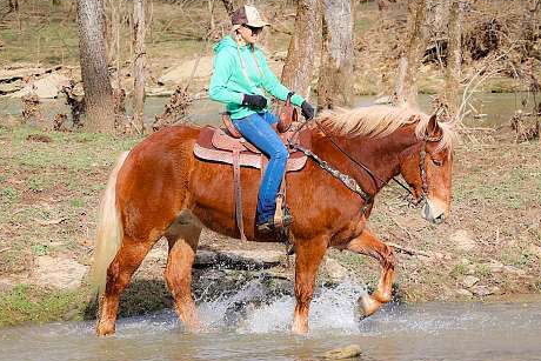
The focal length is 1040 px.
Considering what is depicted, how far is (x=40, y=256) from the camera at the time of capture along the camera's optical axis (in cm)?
1188

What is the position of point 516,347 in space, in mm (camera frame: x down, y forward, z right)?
(1446, 8947, 2134)

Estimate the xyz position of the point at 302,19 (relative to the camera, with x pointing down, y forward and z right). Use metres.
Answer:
(-2.15, 13.93, 0.43)

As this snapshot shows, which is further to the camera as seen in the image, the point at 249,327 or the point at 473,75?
the point at 473,75

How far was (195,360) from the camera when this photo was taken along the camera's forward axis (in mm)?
8956

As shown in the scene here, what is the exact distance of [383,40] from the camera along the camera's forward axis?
42217 mm

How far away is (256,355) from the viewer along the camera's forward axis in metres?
9.02

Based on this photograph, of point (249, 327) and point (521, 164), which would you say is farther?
point (521, 164)

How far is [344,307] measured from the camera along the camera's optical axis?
34.9 feet

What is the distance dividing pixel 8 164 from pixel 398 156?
7509 mm

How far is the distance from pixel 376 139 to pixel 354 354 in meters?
2.15

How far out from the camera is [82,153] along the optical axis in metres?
16.6

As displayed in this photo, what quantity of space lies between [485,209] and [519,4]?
24.1 m

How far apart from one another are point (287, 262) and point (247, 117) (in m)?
2.67

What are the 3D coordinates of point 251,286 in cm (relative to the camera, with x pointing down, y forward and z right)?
(117, 1149, -21)

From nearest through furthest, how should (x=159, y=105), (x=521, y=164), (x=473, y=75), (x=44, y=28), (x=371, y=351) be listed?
(x=371, y=351), (x=521, y=164), (x=473, y=75), (x=159, y=105), (x=44, y=28)

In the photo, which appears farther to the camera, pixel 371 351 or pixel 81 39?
pixel 81 39

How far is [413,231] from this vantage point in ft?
42.2

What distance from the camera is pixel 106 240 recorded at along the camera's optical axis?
1037 centimetres

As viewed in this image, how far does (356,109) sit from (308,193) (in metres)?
0.94

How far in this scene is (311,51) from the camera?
13994 millimetres

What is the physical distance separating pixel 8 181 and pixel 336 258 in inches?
193

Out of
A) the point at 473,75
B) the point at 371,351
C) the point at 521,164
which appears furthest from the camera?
the point at 473,75
